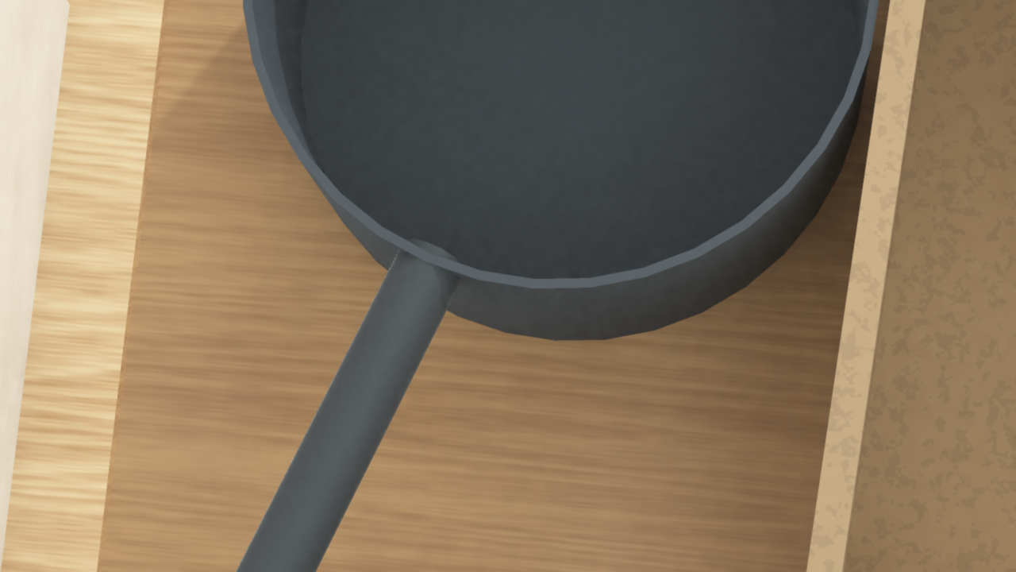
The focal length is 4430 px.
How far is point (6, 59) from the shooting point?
2.183 metres

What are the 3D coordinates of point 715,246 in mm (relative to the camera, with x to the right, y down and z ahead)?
(64, -12, 1366)

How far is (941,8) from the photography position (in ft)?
4.887

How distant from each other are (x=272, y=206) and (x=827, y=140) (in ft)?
0.718

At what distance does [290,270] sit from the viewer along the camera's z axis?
1491 mm

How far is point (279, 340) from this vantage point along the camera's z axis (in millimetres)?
1487

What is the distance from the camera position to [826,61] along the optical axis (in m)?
1.488

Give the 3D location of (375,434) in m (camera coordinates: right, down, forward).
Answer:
(-0.041, 0.046, 1.358)

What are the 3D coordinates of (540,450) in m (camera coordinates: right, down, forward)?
(0.011, 0.055, 1.475)

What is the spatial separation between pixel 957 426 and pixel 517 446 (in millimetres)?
146

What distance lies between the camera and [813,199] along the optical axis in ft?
4.720

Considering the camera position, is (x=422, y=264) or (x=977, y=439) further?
(x=977, y=439)

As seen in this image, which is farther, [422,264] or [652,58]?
[652,58]

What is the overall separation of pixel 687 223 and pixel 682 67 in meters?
0.053

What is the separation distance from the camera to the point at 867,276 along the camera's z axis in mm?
1356

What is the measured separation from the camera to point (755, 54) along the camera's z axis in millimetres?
1490

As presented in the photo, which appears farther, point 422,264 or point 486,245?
point 486,245

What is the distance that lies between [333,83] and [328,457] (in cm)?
19.1

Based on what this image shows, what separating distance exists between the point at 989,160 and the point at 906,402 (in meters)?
0.087

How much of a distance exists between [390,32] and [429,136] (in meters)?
0.038

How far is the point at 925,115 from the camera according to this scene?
1.483 metres
